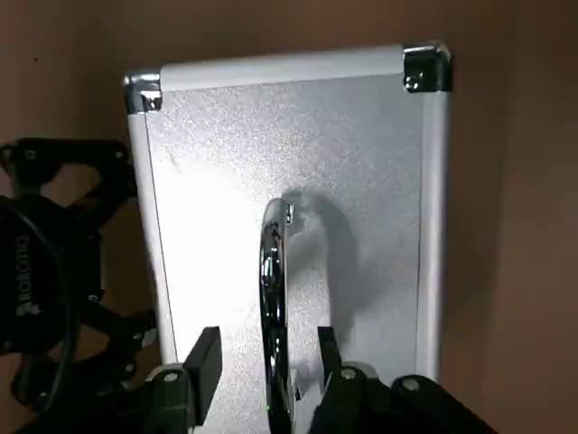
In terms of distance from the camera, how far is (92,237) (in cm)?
21.8

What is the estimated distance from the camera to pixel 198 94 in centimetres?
16.9

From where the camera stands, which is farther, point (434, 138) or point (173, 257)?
point (173, 257)

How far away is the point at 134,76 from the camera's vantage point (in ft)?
0.556

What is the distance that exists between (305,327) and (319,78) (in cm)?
12.5

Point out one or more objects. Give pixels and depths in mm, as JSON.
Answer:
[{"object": "handle", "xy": [275, 271], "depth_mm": 135}]

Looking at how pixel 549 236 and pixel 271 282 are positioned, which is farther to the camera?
pixel 549 236

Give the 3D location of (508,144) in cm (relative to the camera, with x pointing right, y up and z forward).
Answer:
(18.4, 6.3, 29.4)

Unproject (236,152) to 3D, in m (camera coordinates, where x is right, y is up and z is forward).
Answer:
(-0.026, 0.032, 0.172)

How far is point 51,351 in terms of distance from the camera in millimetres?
208

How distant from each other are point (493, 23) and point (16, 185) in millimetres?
357

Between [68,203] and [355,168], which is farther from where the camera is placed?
[68,203]

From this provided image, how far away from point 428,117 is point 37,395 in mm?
260

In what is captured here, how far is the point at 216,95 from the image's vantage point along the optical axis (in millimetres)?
168

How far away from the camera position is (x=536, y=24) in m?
0.273

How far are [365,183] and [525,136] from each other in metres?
0.209

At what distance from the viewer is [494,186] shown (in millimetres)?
302

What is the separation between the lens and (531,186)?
0.298 metres
